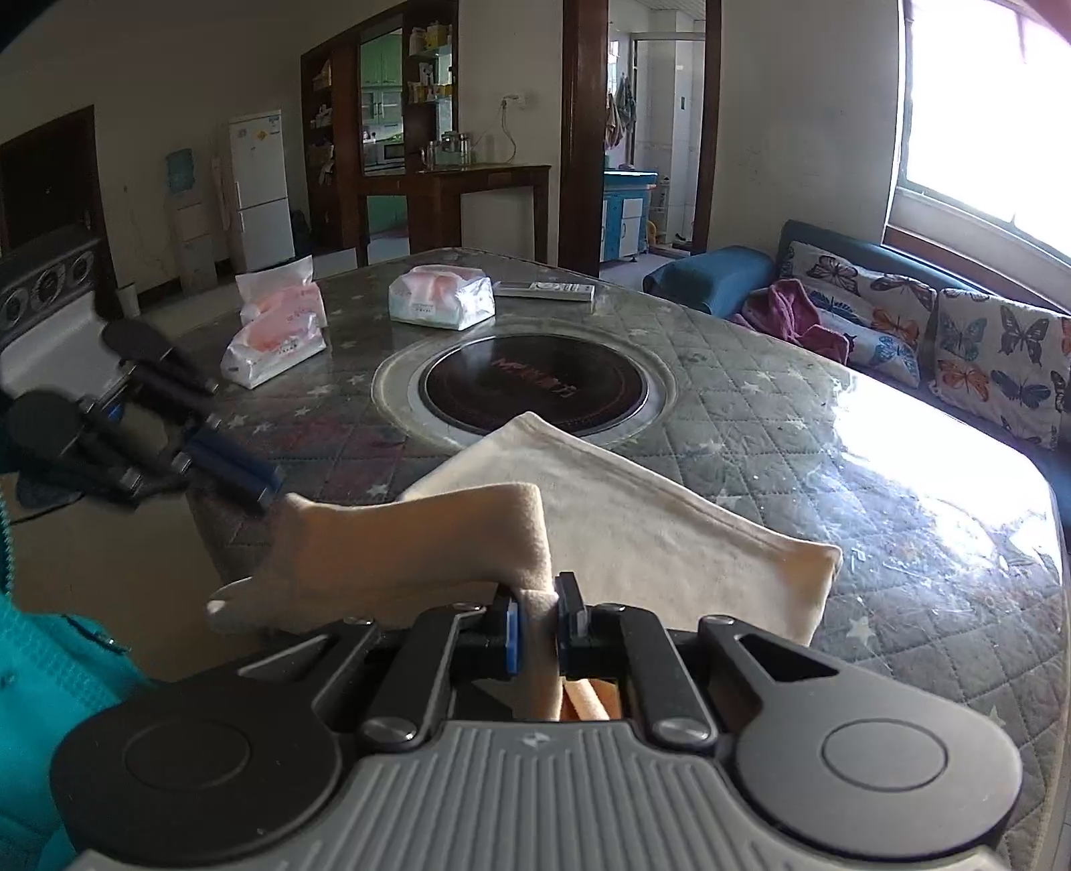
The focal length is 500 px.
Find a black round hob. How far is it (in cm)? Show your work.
Pixel: (582, 385)
Opposite edges: (420, 382), (646, 386)
Size in pixels = √((646 - 420)² + (386 - 382)²) = 226 px
Real size ≈ 23.9 cm
Depth = focal length · real size / size in pixels = 500 · 23.9 / 226 = 52.9 cm
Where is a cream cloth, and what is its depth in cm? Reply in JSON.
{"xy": [644, 543], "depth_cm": 31.7}
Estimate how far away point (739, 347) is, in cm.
60.1
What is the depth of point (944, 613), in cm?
25.6
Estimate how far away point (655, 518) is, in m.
0.338
